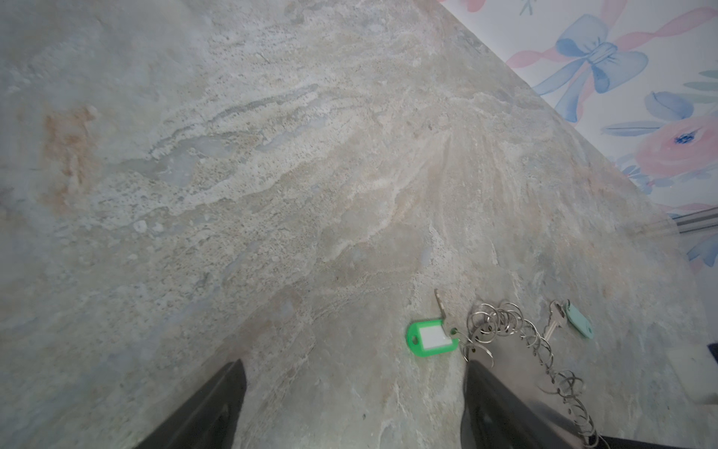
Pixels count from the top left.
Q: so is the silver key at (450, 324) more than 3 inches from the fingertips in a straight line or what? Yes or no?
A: Yes
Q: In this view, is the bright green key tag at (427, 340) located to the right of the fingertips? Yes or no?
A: Yes
